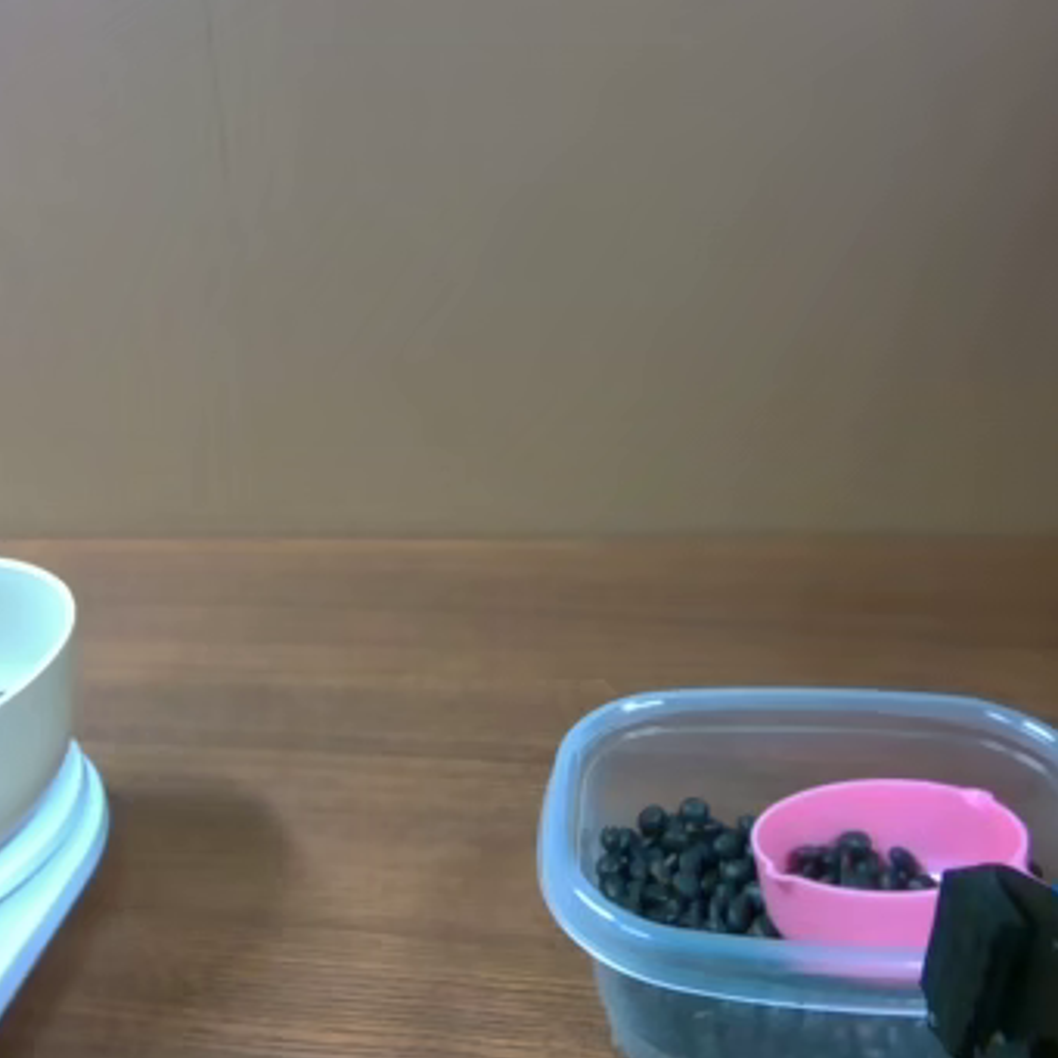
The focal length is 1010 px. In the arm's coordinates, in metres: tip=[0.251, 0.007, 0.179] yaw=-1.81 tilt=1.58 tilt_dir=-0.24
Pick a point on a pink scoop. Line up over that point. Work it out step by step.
Pink scoop: pixel (954, 823)
Spot straight below the gripper: below the image
Error right in the image: about 0.138 m
Error up in the image: about 0.174 m
Image right, in the arm's axes = (cos(yaw), sin(yaw)) = (cos(-1.81), sin(-1.81)) = (-0.237, -0.972)
Image up, in the arm's axes = (-sin(yaw), cos(yaw)) = (0.972, -0.237)
Move = error right * image right + error up * image up = 0.138 * (-0.237, -0.972) + 0.174 * (0.972, -0.237) = (0.136, -0.175) m
New position = tip + move = (0.251, 0.007) + (0.136, -0.175) = (0.387, -0.168) m
Distance to move = sqrt(0.136^2 + (-0.175)^2) = 0.222 m
Lined up already (within 0.02 m)? 0.222 >= 0.02, so no
